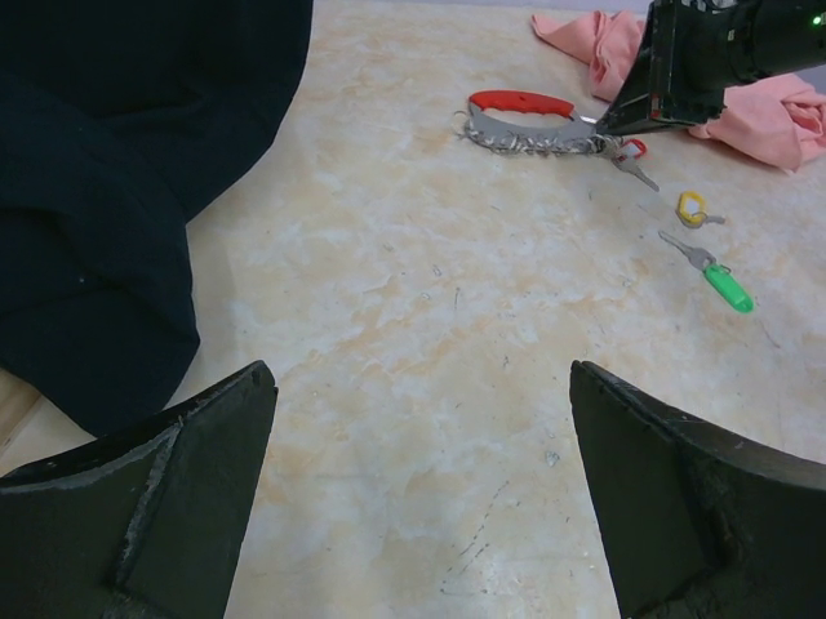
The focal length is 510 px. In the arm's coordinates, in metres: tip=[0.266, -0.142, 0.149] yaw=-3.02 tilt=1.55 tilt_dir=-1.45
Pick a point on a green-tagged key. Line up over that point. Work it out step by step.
Green-tagged key: pixel (701, 258)
Where the gripper would land: (368, 514)
Gap right in the picture ≈ 0.269 m
Gap up in the picture ≈ 0.231 m
Picture right, in the arm's axes = (cos(yaw), sin(yaw)) = (cos(-3.02), sin(-3.02)) = (-0.993, -0.121)
Picture up, in the arm's axes = (-sin(yaw), cos(yaw)) = (0.121, -0.993)
Move = gap right × picture right + gap up × picture up = 0.269 × (-0.993, -0.121) + 0.231 × (0.121, -0.993) = (-0.239, -0.262) m
New position = tip + move = (0.266, -0.142) + (-0.239, -0.262) = (0.027, -0.404) m
Distance to move = √((-0.239)² + (-0.262)²) = 0.355 m
Lined up to begin with (within 0.02 m)? 0.355 ≥ 0.02, so no
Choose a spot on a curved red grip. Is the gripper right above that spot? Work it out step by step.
Curved red grip: pixel (500, 99)
Where the gripper would land: (368, 514)
Gap right in the picture ≈ 0.097 m
Gap up in the picture ≈ 0.402 m
Picture right, in the arm's axes = (cos(yaw), sin(yaw)) = (cos(-3.02), sin(-3.02)) = (-0.993, -0.121)
Picture up, in the arm's axes = (-sin(yaw), cos(yaw)) = (0.121, -0.993)
Move = gap right × picture right + gap up × picture up = 0.097 × (-0.993, -0.121) + 0.402 × (0.121, -0.993) = (-0.048, -0.411) m
New position = tip + move = (0.266, -0.142) + (-0.048, -0.411) = (0.218, -0.553) m
Distance to move = √((-0.048)² + (-0.411)²) = 0.414 m
Lined up (within 0.02 m)? 0.414 ≥ 0.02, so no
